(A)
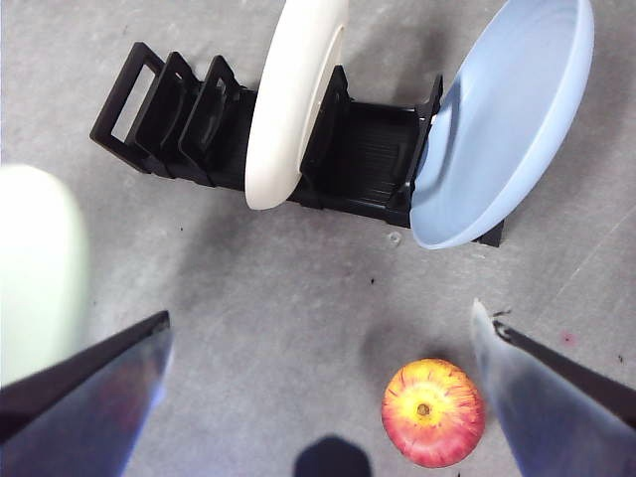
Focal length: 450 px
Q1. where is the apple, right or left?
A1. right

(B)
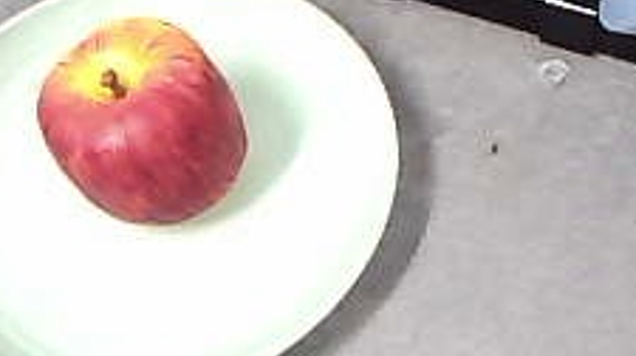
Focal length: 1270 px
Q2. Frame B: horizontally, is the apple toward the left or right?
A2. left

